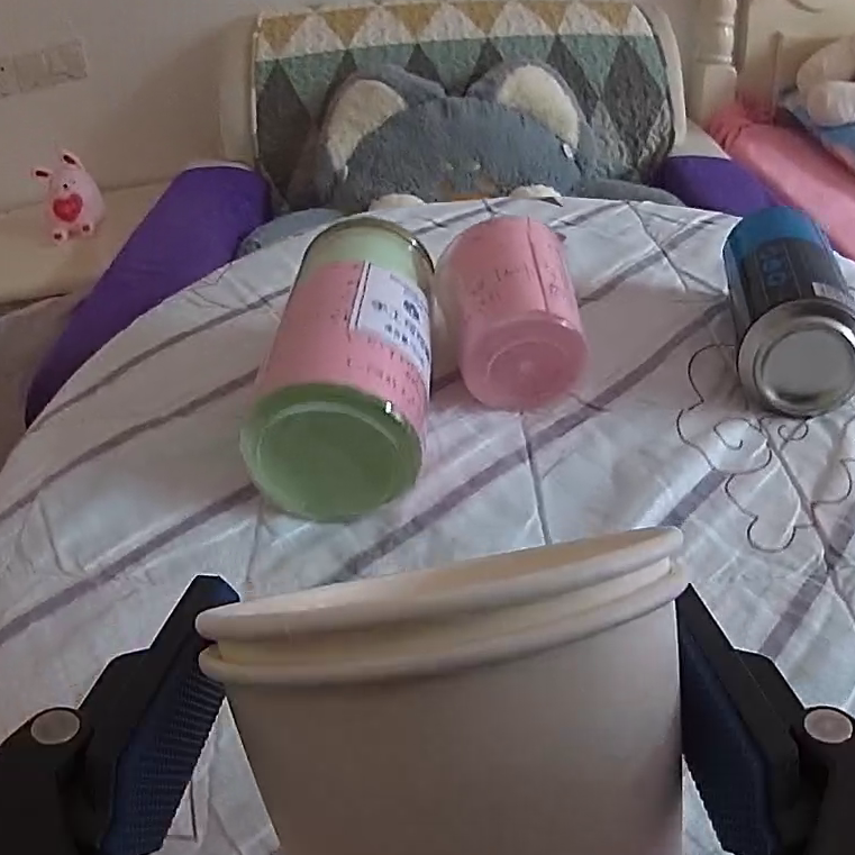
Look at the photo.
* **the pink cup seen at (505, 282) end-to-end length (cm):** 8.7
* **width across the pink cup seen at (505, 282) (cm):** 5.3
